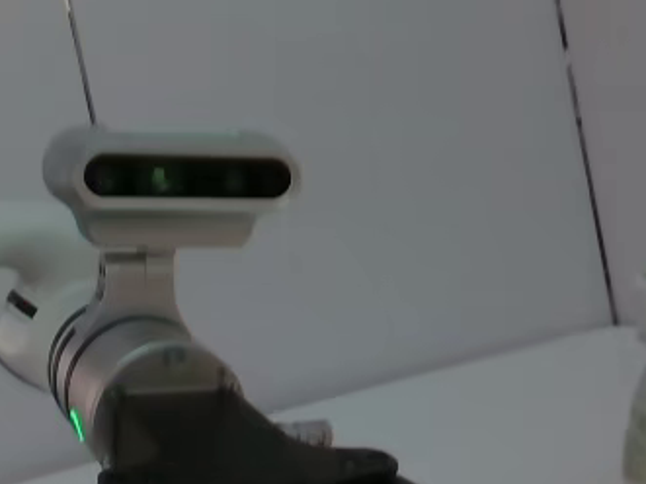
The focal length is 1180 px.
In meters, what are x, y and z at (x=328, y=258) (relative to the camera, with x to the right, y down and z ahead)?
(0.005, 0.013, 0.962)

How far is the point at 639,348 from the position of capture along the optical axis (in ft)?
3.14

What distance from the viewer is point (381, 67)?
0.96 metres

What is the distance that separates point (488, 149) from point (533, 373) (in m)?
0.19

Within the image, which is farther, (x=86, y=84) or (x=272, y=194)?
(x=86, y=84)

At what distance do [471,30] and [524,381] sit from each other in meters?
0.29

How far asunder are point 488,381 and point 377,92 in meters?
0.24

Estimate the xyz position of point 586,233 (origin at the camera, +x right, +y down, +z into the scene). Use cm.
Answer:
(22.3, -0.8, 103.3)

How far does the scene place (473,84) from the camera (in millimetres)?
986

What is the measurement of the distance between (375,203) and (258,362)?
6.29 inches

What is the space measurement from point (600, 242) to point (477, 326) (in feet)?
0.43

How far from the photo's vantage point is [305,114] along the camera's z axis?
94.2 centimetres

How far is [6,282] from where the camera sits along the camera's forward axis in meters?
0.88

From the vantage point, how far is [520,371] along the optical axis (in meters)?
0.95

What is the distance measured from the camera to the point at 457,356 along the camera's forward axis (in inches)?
39.64

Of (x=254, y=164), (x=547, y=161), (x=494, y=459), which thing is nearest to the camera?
(x=254, y=164)

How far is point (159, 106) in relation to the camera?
35.54 inches

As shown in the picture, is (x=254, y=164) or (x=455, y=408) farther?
(x=455, y=408)

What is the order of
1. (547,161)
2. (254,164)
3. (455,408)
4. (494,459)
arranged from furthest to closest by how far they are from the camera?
(547,161) → (455,408) → (494,459) → (254,164)

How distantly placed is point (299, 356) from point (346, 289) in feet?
0.22

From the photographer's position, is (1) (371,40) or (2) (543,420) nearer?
(2) (543,420)

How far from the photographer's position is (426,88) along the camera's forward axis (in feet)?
3.19

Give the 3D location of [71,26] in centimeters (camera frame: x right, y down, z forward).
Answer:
(-18.9, -16.3, 87.3)
